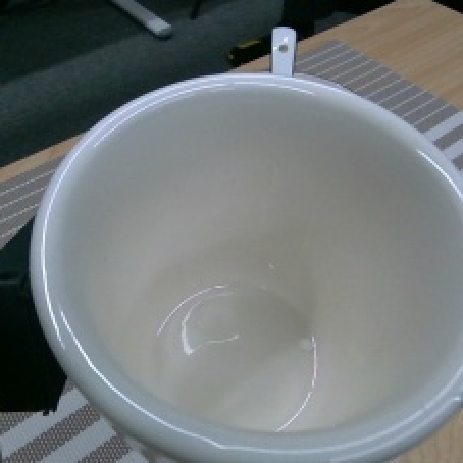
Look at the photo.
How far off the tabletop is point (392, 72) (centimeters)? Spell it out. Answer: Zero centimetres
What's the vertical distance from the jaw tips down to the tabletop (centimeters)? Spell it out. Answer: Fifteen centimetres
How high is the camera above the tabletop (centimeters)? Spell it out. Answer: Twenty-four centimetres
